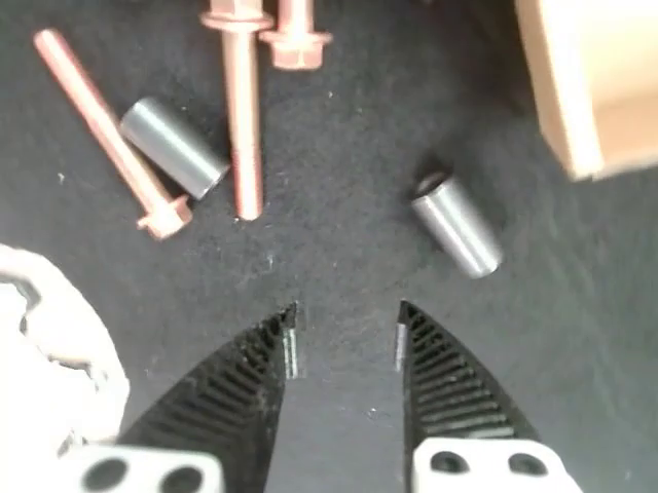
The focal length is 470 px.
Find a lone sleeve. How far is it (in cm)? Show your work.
Pixel: (458, 227)
Opposite edges: (423, 176), (491, 272)
Span in the image = √((491 - 423)² + (272 - 176)²) = 118 px
True span ≈ 4.7 cm
Distance = focal length × true span / span in the image = 470 × 4.7 / 118 = 18.7 cm
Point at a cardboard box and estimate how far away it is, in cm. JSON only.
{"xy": [596, 83], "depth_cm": 15.2}
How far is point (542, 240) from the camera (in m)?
0.177
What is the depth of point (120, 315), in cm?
22.3
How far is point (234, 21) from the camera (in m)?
0.149
